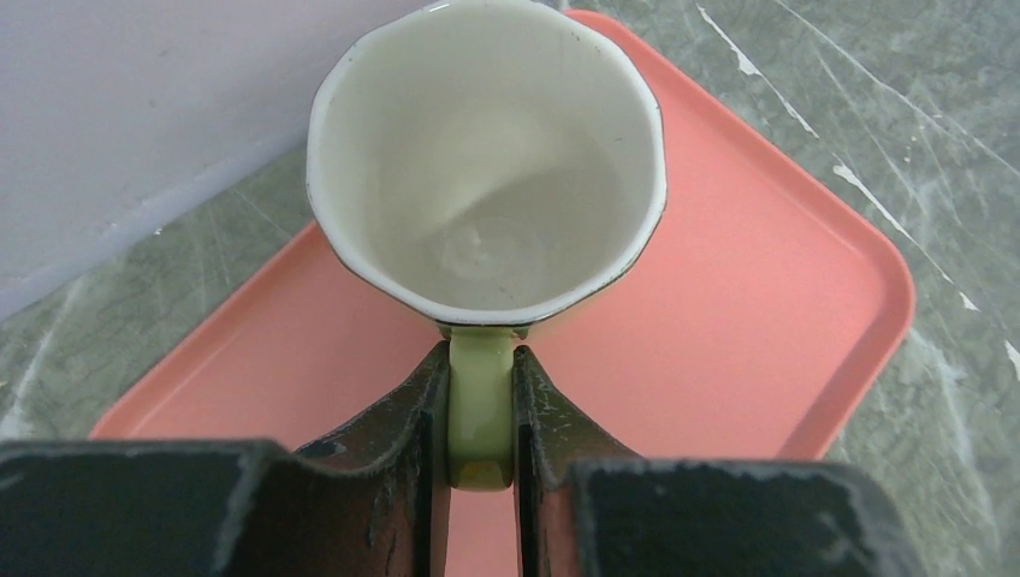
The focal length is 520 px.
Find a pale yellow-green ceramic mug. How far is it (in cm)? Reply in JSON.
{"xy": [486, 162], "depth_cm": 16.4}
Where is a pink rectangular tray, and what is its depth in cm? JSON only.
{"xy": [721, 360], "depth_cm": 22.7}
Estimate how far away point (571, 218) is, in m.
0.161
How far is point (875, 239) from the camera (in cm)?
23.6
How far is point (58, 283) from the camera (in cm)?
21.9
